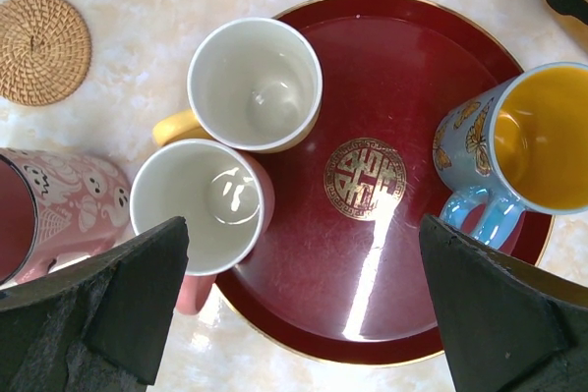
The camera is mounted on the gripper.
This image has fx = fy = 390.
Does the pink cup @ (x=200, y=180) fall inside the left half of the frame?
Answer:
Yes.
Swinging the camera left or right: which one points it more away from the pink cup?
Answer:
Right.
